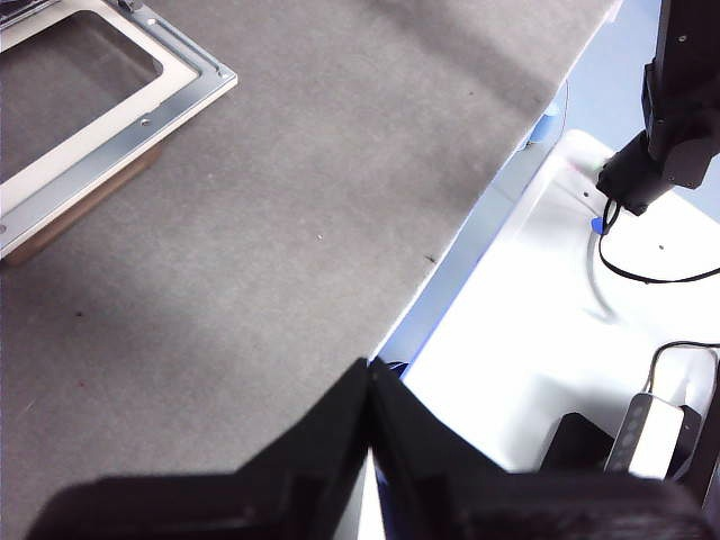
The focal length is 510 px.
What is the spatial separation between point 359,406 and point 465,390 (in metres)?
0.315

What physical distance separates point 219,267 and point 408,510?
34.0 cm

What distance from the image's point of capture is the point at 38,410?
0.326 meters

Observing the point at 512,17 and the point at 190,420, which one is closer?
the point at 190,420

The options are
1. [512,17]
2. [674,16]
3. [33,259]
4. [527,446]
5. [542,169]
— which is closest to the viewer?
[674,16]

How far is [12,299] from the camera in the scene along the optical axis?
0.347 metres

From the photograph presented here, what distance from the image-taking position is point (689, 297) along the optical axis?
49.5 centimetres

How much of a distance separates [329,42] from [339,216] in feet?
0.651

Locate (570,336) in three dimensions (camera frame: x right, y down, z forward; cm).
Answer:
(17.6, 5.8, 44.5)

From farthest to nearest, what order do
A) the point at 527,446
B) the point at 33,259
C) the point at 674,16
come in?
the point at 527,446 > the point at 33,259 > the point at 674,16

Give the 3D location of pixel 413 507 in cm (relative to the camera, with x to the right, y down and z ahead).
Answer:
(0.6, 3.4, 7.3)

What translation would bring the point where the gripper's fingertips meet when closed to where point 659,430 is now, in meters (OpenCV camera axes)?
(0.168, 0.063, 0.174)

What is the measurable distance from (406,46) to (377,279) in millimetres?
272

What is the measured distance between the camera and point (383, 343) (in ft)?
1.324

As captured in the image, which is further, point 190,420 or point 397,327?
point 397,327

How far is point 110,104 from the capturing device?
0.424 meters

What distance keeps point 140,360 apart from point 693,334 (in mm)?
476

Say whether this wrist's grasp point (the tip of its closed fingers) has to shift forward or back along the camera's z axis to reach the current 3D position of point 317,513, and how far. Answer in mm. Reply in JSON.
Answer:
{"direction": "back", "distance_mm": 53}

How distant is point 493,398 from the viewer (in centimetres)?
40.5

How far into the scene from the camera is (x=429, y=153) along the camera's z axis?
492mm

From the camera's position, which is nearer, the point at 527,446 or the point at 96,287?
the point at 96,287

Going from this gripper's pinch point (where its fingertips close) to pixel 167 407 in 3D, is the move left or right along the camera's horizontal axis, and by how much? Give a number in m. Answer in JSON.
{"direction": "left", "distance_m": 0.137}

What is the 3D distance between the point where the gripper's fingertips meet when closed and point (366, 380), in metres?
0.010

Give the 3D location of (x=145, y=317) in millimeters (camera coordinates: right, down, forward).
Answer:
(-158, 34, 365)

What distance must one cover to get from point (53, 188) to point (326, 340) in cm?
21.4

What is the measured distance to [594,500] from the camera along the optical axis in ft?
0.174

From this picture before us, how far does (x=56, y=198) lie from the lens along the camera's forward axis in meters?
0.338
